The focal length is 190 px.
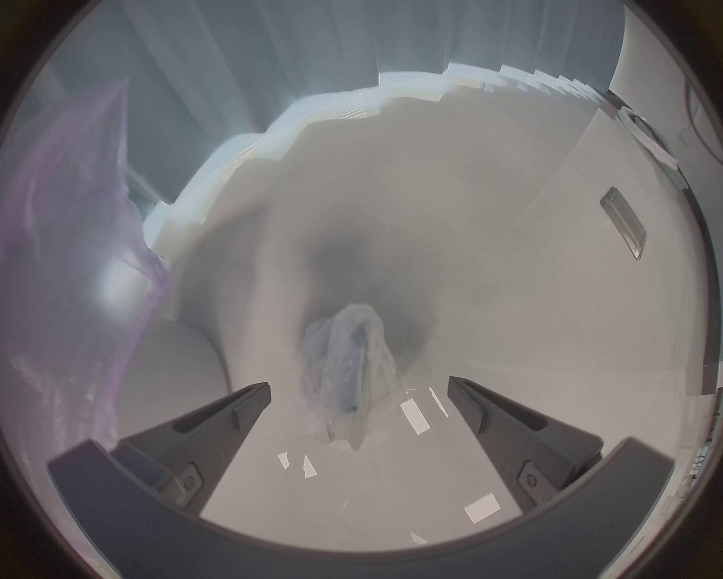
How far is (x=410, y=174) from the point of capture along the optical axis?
23.8cm

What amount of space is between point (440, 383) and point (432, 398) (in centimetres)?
1.6

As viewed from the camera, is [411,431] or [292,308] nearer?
[411,431]

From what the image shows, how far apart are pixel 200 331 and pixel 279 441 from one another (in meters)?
0.191

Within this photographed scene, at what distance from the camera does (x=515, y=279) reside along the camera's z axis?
17.6 centimetres

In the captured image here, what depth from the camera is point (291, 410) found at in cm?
18.3

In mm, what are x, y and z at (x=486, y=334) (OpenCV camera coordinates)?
(123, 44, 169)

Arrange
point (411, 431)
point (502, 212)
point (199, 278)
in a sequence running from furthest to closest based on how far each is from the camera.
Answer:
point (199, 278)
point (502, 212)
point (411, 431)

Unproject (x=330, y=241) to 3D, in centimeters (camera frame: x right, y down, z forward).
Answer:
(-3.6, -5.9, 23.0)

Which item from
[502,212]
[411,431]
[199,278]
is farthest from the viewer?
[199,278]

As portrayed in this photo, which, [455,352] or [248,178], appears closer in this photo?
[455,352]

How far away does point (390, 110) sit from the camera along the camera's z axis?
0.968 ft

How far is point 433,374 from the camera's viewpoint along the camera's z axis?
0.169 m

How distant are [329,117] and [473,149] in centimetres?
29.4

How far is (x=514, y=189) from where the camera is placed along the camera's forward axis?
20.4 centimetres

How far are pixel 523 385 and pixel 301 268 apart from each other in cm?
27.5

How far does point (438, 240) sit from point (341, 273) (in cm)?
11.3

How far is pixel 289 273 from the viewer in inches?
9.02

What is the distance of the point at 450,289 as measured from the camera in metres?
0.188

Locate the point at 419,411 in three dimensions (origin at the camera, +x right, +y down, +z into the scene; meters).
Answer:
(0.056, 0.115, 0.162)

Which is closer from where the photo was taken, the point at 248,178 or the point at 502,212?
the point at 502,212

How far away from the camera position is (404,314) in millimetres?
190

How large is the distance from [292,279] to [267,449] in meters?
0.207
